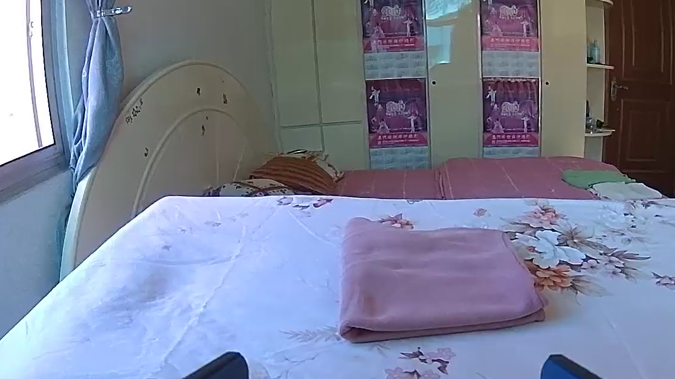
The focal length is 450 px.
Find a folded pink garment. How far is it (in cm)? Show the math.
Location: (432, 283)
Edge pixels: (341, 280), (534, 280)
Size in the image = 534 − 341 = 193 px
True size ≈ 23.1 cm
Distance = focal length × true size ÷ size in the image = 450 × 23.1 ÷ 193 = 53.9 cm
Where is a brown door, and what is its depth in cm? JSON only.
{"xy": [643, 70], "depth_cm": 286.8}
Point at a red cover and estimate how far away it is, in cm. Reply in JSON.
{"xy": [469, 179], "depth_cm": 193.3}
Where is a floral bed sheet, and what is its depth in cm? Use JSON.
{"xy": [197, 289], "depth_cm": 57.4}
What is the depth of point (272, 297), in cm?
56.1
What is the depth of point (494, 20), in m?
2.415
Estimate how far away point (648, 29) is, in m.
2.733
